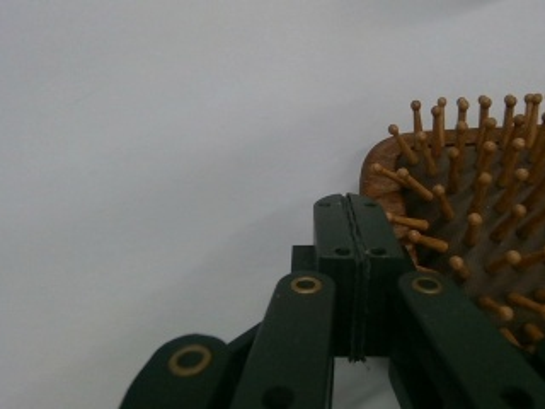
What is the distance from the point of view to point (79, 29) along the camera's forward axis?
0.665 ft

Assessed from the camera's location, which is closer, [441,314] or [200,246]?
[441,314]

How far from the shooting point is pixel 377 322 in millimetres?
74

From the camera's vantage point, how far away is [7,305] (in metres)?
0.124

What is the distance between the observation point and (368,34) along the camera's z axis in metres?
0.183

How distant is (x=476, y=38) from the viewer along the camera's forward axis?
175mm

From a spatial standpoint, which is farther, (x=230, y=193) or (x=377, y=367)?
(x=230, y=193)

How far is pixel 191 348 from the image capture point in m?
0.058

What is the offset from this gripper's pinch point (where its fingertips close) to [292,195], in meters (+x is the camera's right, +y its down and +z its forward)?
(-0.013, -0.011, 0.024)

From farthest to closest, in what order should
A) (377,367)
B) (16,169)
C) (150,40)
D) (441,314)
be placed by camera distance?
(150,40)
(16,169)
(377,367)
(441,314)

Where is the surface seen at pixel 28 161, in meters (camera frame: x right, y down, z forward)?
(-0.096, -0.017, 0.156)

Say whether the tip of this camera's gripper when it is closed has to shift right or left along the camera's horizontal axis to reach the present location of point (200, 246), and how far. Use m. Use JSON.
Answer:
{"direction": "left", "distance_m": 0.045}

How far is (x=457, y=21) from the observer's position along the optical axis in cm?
18.4

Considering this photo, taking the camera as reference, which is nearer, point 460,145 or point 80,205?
point 460,145

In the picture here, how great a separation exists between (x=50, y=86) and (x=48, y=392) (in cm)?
13.5

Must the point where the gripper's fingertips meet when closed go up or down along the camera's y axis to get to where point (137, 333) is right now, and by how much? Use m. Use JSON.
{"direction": "down", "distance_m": 0.031}

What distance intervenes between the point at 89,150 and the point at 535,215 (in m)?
0.159

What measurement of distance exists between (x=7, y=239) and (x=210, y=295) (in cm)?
7.6

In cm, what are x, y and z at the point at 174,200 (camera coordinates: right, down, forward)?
(-3.5, -0.2, 13.9)

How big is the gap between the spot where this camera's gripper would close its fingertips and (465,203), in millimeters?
37

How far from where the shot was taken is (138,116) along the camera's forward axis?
16.4 centimetres

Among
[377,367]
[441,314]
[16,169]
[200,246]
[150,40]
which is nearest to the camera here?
[441,314]

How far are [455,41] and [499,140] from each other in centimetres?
9.6

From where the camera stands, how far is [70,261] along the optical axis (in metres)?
0.130

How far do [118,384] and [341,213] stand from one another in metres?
0.079

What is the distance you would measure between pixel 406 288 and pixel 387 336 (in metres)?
0.014

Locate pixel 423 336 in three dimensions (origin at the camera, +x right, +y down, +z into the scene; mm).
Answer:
(24, 21, 57)
